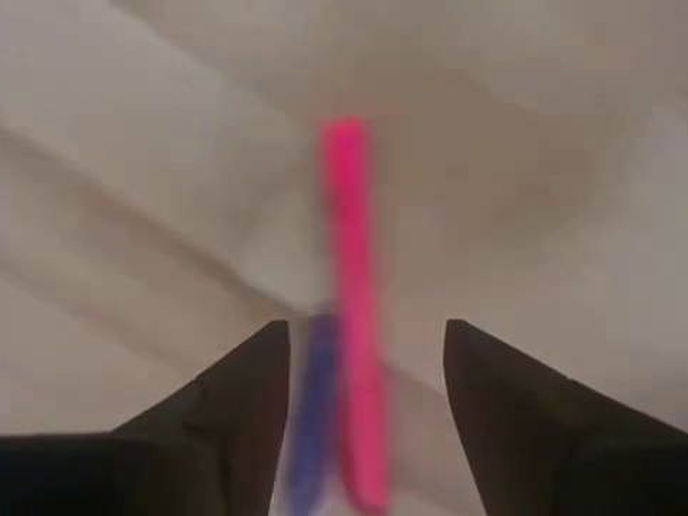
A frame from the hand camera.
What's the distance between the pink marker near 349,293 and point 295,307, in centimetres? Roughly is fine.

2 cm

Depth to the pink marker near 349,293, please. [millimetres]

133 mm

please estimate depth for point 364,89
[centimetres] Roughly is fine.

11 cm

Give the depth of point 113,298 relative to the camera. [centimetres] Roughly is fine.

15 cm

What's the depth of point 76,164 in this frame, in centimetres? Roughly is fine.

12 cm

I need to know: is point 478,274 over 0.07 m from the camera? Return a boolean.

true

